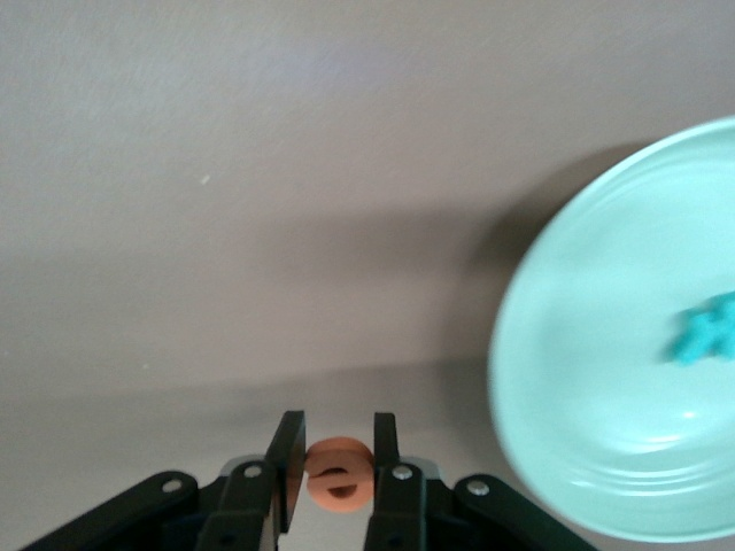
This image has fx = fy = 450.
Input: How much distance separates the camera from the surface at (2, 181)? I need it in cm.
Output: ~18.3 centimetres.
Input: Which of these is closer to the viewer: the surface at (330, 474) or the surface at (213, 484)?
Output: The surface at (213, 484).
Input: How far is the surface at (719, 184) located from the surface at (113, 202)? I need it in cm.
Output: ~26.1 centimetres.
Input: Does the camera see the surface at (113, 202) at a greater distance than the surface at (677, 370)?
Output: No.
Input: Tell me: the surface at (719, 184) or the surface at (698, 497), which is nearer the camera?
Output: The surface at (719, 184).
